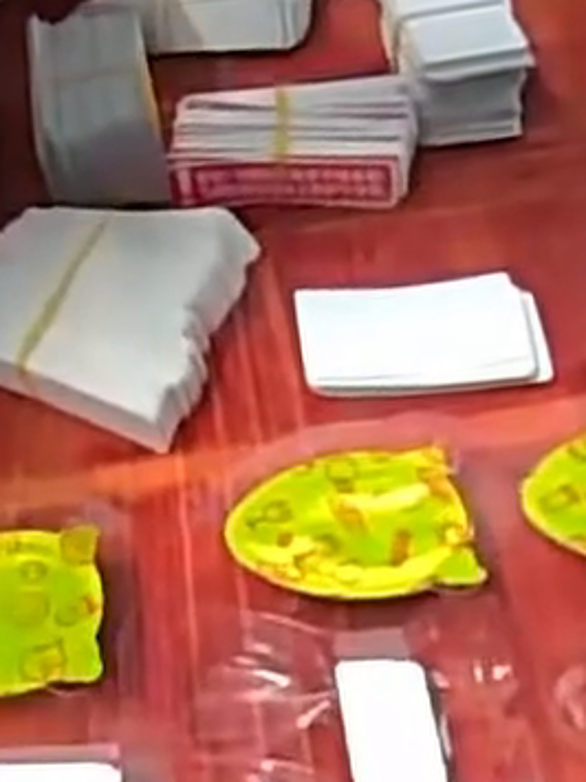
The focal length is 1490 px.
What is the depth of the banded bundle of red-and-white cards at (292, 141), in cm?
42.1
